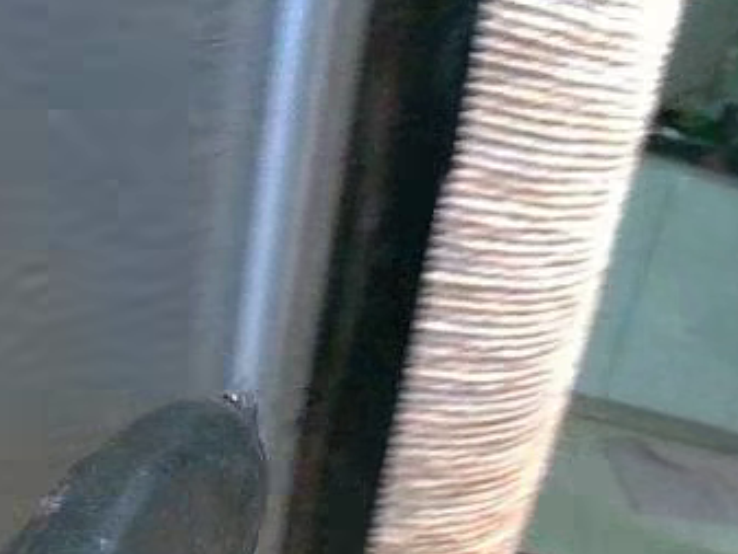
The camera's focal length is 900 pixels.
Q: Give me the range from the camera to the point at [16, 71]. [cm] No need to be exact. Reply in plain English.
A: The depth of the point at [16, 71] is 10 cm.
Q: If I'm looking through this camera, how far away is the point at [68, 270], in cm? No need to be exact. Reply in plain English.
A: The camera's distance to the point at [68, 270] comes out to 11 cm.
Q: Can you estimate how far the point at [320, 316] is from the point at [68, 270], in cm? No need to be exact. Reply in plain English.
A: The real-world distance between the point at [68, 270] and the point at [320, 316] is approximately 3 cm.
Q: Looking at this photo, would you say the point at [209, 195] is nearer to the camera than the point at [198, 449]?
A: No.
